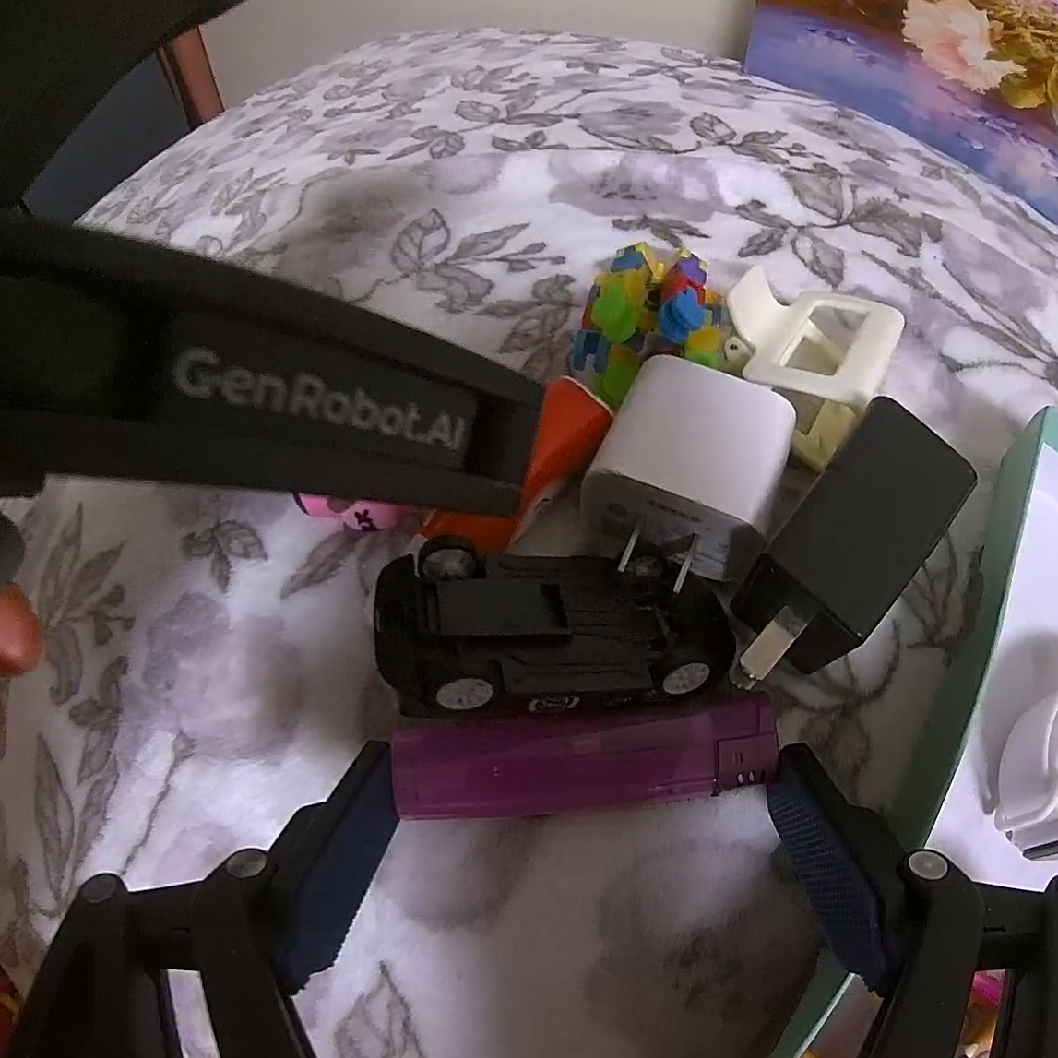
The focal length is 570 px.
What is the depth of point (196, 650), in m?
0.14
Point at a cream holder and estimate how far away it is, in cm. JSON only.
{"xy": [820, 342], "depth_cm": 13.4}
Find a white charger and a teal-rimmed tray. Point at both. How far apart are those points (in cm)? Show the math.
White charger: at (691, 462), depth ≈ 11.6 cm
Teal-rimmed tray: at (1014, 536), depth ≈ 10.5 cm
Difference across the image ≈ 8.1 cm
Depth difference = 11.6 - 10.5 = 1.1 cm
Straight-line distance = sqrt(difference across the image^2 + depth difference^2) = sqrt(8.1^2 + 1.1^2) = 8.2 cm
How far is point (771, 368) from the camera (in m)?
0.13
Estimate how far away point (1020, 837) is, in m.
0.10
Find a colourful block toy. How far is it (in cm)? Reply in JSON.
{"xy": [645, 315], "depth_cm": 13.0}
